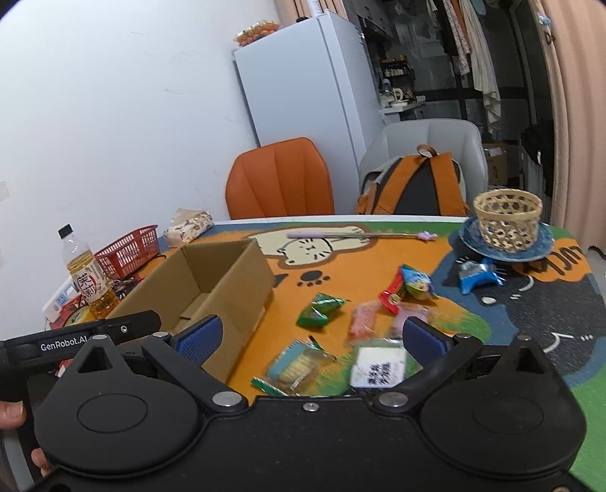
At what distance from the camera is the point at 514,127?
2.270 meters

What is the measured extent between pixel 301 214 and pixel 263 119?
507 millimetres

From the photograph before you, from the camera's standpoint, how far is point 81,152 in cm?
66.0

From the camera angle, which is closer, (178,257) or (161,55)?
(178,257)

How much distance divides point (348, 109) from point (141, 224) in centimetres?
93.3

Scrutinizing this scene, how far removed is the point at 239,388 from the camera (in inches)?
11.36

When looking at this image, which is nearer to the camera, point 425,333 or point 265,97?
point 425,333

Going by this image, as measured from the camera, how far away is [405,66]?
244.7 cm

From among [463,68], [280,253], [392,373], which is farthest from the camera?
[463,68]

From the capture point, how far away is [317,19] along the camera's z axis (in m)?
0.892

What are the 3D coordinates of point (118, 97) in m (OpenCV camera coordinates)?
(-0.690, -0.548, 0.736)

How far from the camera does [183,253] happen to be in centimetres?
44.9

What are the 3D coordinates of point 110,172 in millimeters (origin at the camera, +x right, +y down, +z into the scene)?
(-685, -266, 765)

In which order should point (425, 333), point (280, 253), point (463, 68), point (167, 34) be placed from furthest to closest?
1. point (463, 68)
2. point (167, 34)
3. point (280, 253)
4. point (425, 333)

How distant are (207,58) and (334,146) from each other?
0.745m

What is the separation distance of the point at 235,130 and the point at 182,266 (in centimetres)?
100.9

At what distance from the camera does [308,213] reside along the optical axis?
4.060ft

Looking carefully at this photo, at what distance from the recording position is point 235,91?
3.966 ft

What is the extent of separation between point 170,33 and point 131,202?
0.766 metres

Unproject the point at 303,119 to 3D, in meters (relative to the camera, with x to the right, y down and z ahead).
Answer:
(-0.030, -0.582, 1.175)

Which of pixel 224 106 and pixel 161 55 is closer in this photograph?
pixel 161 55

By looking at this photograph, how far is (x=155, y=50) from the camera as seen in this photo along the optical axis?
0.807 metres

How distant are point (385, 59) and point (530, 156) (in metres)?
2.125
